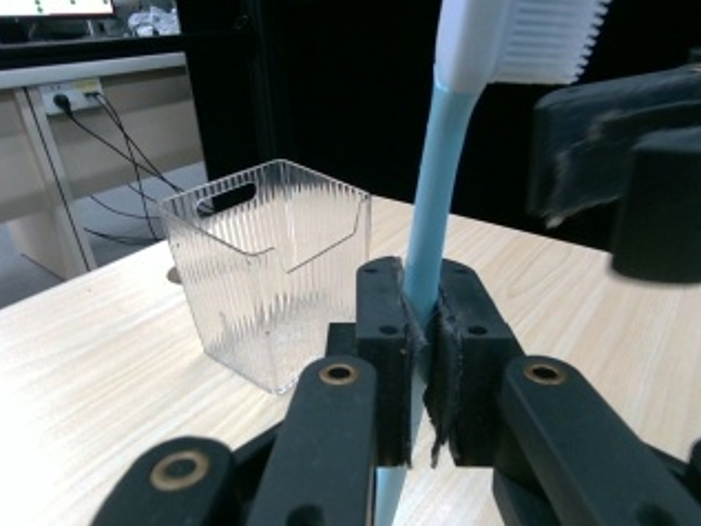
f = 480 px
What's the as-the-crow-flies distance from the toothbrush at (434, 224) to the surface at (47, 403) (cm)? approximately 32.4 centimetres
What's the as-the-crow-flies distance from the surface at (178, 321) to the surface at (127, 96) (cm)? approximately 132.8 centimetres
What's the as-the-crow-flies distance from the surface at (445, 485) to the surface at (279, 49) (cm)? approximately 121.0 centimetres
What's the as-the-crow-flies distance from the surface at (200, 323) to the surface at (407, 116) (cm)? approximately 85.5 centimetres
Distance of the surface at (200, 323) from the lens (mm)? approximately 327 millimetres
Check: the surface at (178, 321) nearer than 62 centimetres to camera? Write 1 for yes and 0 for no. 1
